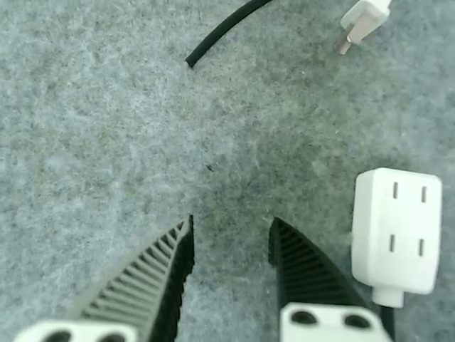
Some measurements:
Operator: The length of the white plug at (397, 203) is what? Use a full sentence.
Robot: A ruler laid along the white plug at (397, 203) would read about 50 mm.
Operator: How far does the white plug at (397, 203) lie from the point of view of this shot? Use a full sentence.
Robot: The distance from the camera to the white plug at (397, 203) is 119 mm.
